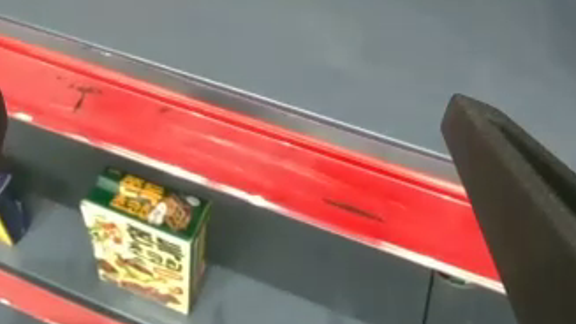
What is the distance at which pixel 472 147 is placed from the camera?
121 millimetres

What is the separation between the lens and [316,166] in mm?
275

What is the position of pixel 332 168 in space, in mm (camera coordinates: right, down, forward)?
(20, 2, 274)

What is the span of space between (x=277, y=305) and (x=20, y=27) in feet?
1.391

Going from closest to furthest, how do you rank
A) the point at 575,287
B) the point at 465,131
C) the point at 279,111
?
the point at 575,287, the point at 465,131, the point at 279,111

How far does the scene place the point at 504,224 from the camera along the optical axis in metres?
0.110

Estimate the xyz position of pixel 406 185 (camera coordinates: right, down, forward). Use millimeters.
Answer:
(52, 10, 271)

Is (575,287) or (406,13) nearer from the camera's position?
(575,287)

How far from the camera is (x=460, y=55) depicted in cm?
30.8

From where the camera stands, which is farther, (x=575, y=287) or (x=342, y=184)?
(x=342, y=184)

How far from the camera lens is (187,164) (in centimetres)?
29.1

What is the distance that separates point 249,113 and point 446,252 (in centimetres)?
11.0

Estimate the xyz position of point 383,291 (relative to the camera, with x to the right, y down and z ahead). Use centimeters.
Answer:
(9.8, 13.5, 64.5)

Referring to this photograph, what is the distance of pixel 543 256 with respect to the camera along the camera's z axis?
3.93 inches

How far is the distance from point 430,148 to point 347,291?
39.5 cm

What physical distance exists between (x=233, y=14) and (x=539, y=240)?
0.234m

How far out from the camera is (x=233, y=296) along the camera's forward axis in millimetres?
619

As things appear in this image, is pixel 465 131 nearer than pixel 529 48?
Yes

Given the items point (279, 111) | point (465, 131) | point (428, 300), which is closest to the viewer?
point (465, 131)

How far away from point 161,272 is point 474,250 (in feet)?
1.190

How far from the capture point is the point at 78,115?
0.946ft

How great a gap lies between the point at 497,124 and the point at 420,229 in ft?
0.554

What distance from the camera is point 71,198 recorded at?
0.680 metres
